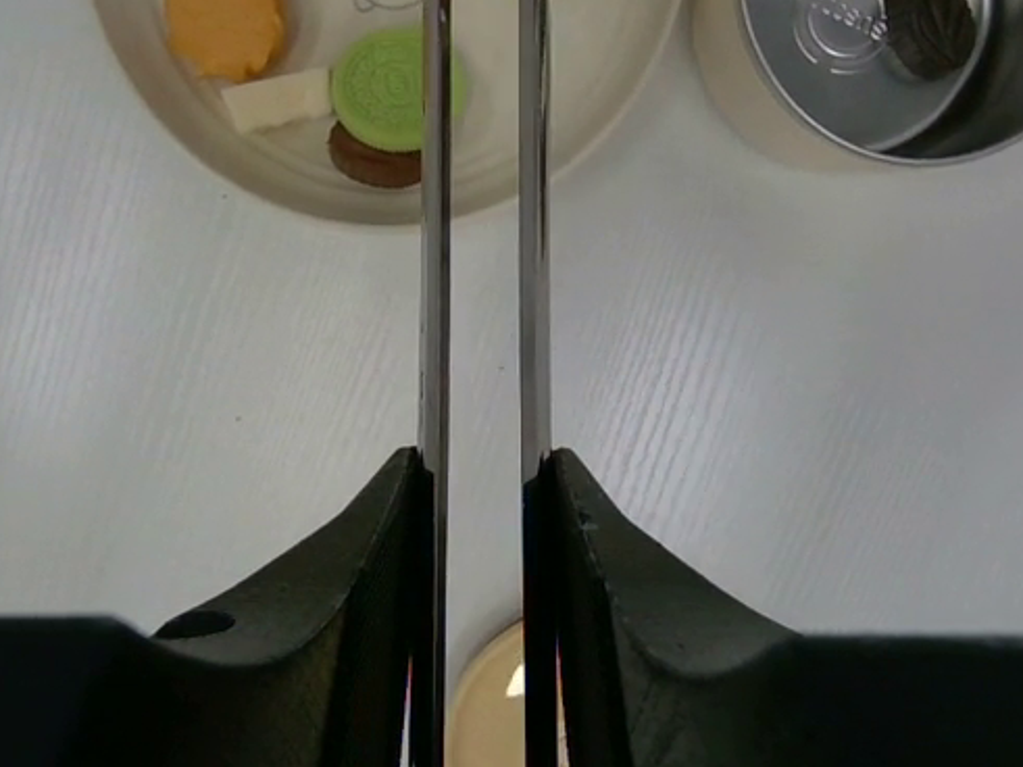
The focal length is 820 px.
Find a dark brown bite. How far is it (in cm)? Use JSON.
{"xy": [928, 13], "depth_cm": 27.8}
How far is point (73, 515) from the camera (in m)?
0.31
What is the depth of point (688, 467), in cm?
31.5
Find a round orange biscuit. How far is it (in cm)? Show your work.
Pixel: (223, 3)
Edges: (165, 15), (282, 15)
Span in the image = 282 - 165 = 117 px
Actual span: about 4.0 cm
Depth = focal length * actual span / span in the image = 820 * 4.0 / 117 = 28.0 cm
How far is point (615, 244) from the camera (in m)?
0.30
